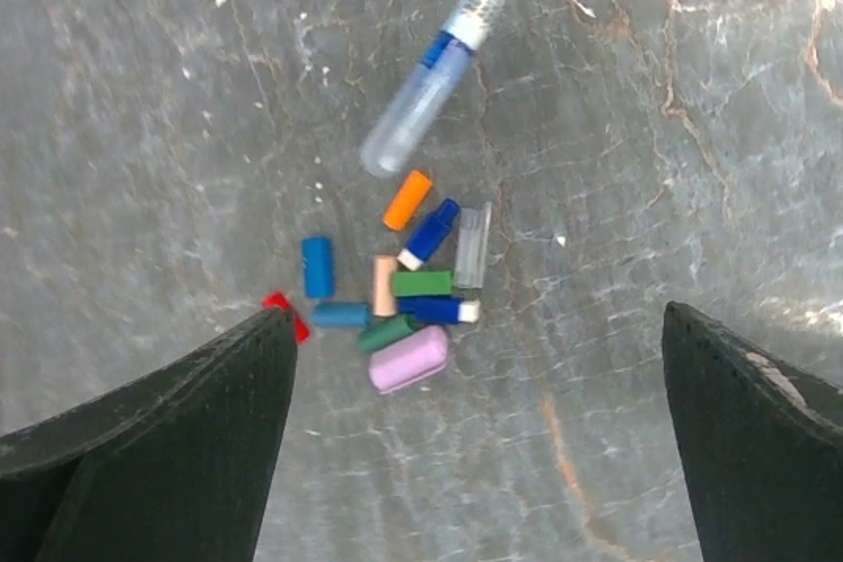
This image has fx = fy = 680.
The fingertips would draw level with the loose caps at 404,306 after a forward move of 114 mm.
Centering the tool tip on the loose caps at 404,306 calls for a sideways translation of 38 mm left.
